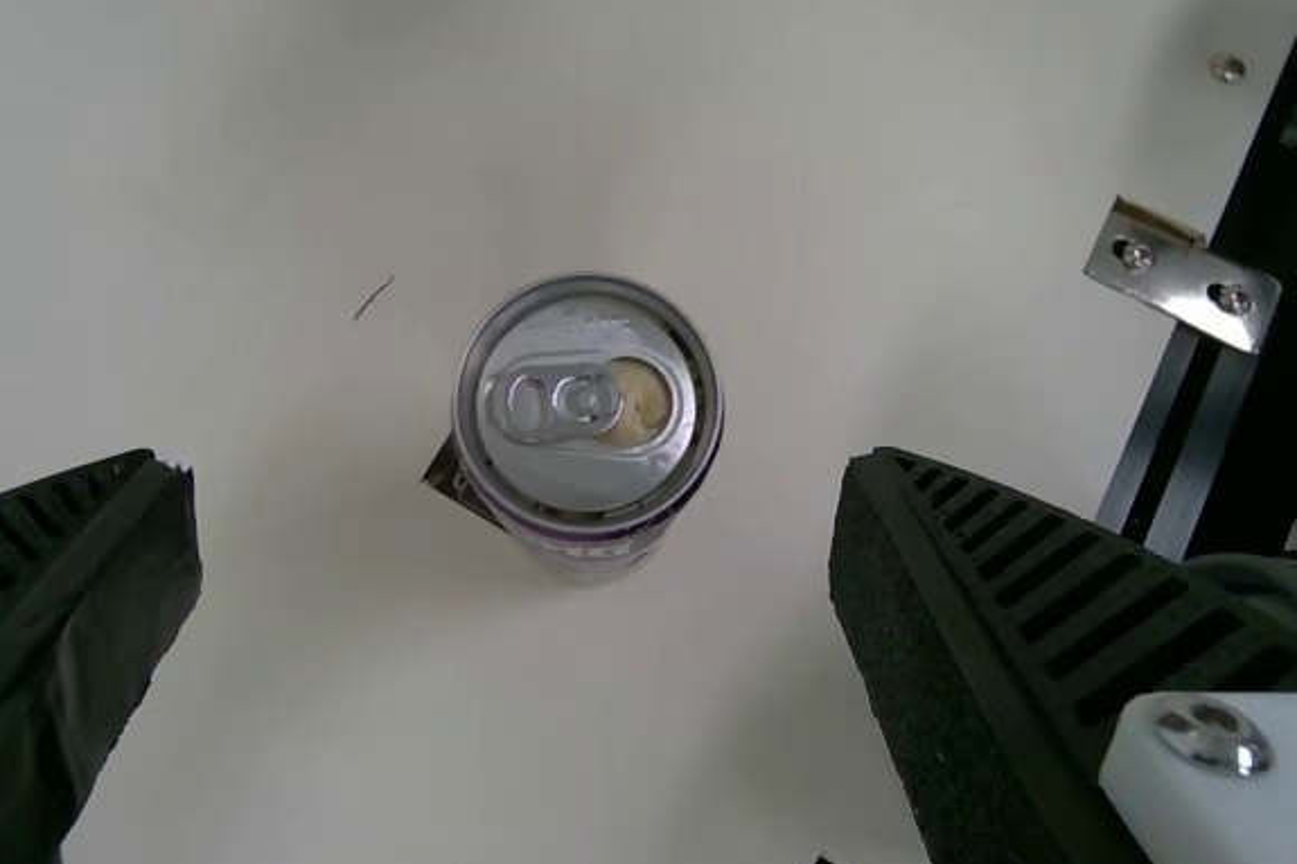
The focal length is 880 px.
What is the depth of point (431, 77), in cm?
37.1
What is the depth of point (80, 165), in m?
0.36
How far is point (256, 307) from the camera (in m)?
0.35
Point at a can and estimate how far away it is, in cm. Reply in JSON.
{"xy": [587, 416], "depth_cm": 17.6}
